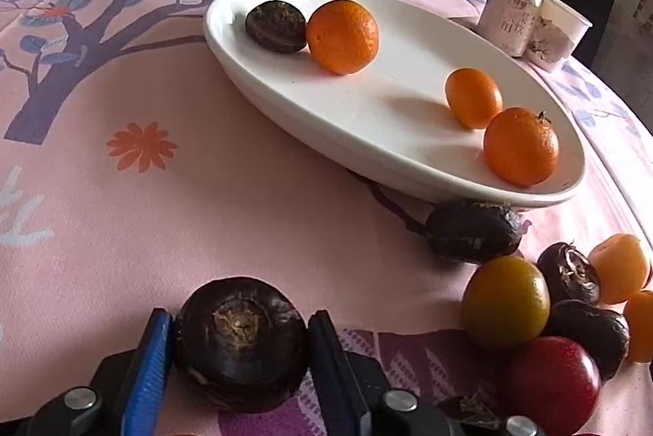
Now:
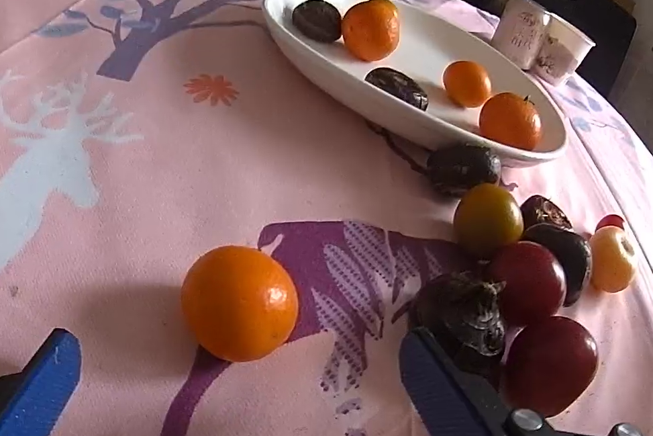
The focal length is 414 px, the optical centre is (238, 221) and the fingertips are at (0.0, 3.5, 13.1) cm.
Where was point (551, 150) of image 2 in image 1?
[572, 181]
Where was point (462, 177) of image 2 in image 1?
[473, 251]
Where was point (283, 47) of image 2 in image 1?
[232, 76]
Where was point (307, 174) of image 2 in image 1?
[268, 263]
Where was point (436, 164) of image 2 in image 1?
[439, 232]
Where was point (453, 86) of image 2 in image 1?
[458, 105]
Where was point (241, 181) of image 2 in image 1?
[178, 289]
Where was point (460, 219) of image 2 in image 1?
[470, 305]
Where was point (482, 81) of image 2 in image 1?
[492, 96]
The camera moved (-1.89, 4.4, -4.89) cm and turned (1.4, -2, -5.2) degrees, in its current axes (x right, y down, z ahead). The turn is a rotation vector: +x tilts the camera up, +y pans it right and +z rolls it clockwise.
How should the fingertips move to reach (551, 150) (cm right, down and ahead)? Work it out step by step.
Same point in image 1: (572, 181)
Lens distortion: too large to triangulate
Depth by eye: about 21.6 cm
Right of the camera: about 21.0 cm
Down from the camera: about -4.8 cm
From the fingertips = (right, down, depth) - fingertips = (21.0, -4.8, 21.6) - (0.0, 3.5, 13.1) = (21.0, -8.3, 8.5) cm
Is that point where the fingertips would close? no
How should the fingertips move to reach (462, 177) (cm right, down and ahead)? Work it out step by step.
Same point in image 1: (473, 251)
Lens distortion: too large to triangulate
Depth by eye: about 18.1 cm
Right of the camera: about 11.0 cm
Down from the camera: about -2.2 cm
From the fingertips = (right, down, depth) - fingertips = (11.0, -2.2, 18.1) - (0.0, 3.5, 13.1) = (11.0, -5.7, 5.0) cm
Is that point where the fingertips would close? no
